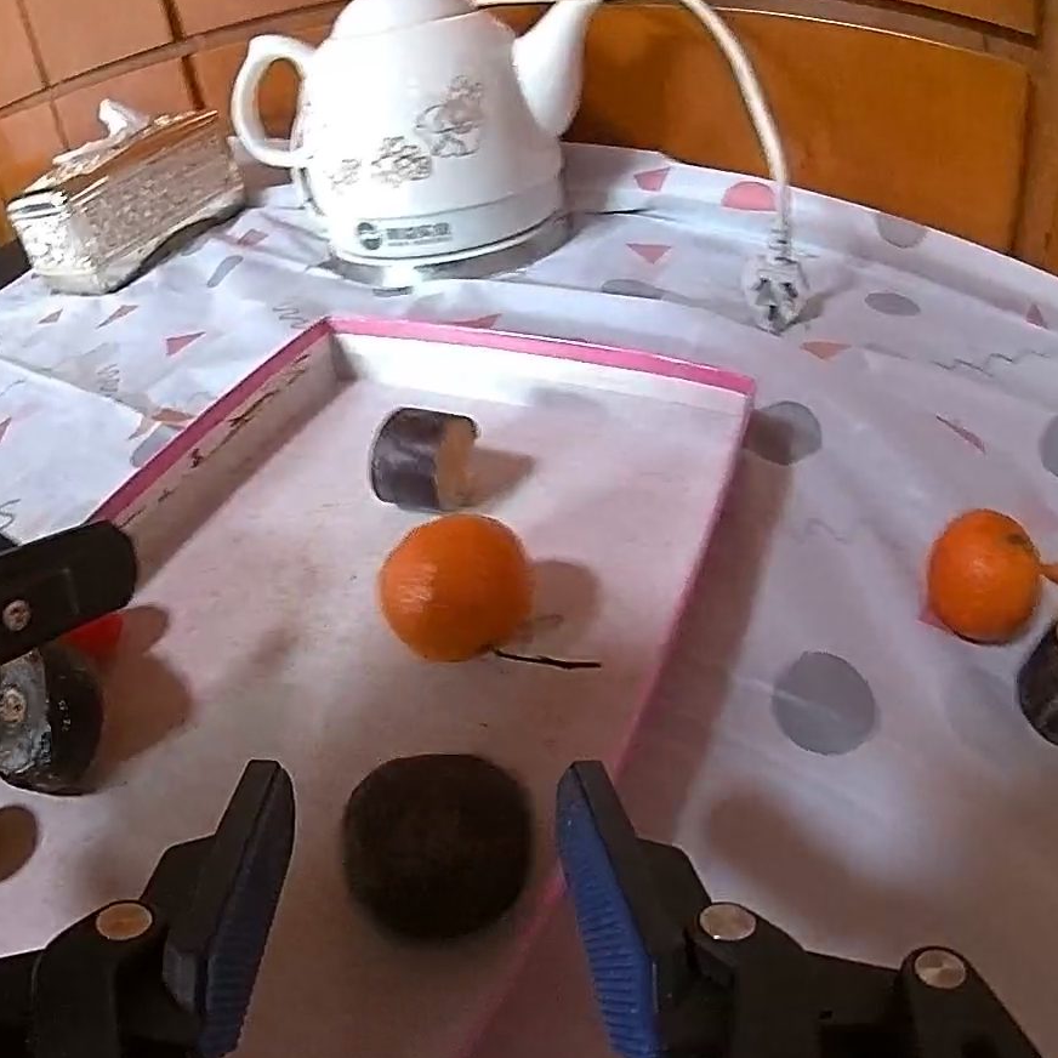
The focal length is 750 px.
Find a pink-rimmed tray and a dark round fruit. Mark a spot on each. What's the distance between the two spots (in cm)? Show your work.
Pink-rimmed tray: pixel (260, 643), depth ≈ 22.6 cm
Dark round fruit: pixel (436, 830), depth ≈ 14.7 cm
Offset across the image ≈ 6.1 cm
Depth offset = 22.6 - 14.7 = 7.9 cm
Distance = √(offset across the image² + depth offset²) = √(6.1² + 7.9²) = 10.0 cm
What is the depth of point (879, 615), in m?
0.20
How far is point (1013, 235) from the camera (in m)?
0.30
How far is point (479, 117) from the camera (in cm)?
33.2
